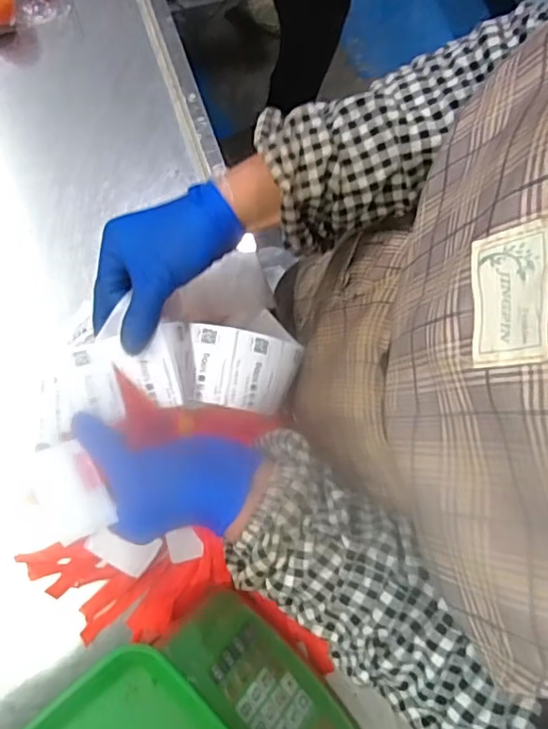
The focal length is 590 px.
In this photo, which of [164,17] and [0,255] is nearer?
[0,255]

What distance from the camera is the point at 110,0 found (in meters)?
0.629

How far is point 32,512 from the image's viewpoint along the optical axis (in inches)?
20.25

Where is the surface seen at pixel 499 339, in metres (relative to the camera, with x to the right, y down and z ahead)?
(0.083, -0.010, 0.248)

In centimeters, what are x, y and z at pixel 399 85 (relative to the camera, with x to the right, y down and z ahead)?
(7.7, -18.3, 40.3)

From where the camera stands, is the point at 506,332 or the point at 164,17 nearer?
the point at 506,332

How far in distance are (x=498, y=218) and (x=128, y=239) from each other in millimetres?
247

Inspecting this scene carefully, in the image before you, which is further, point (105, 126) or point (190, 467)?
point (105, 126)

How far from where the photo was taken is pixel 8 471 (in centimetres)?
51.4

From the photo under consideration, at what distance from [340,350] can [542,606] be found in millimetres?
220

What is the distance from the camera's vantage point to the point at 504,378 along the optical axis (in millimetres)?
246

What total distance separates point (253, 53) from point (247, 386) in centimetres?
139.1

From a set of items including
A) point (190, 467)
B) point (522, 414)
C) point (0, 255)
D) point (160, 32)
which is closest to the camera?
point (522, 414)

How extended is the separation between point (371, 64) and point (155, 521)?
1579mm

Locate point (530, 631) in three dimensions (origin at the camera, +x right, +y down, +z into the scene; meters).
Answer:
(0.091, 0.099, 0.242)

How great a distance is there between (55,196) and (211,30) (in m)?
1.165

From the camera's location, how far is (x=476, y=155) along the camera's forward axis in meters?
0.298

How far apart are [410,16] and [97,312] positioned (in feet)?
5.160

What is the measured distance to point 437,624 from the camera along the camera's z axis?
340mm

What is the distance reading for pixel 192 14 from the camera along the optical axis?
1.490m

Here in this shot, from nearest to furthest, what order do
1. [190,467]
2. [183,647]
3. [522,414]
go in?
1. [522,414]
2. [190,467]
3. [183,647]

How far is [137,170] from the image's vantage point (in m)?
0.602

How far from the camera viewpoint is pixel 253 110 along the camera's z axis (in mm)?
1544
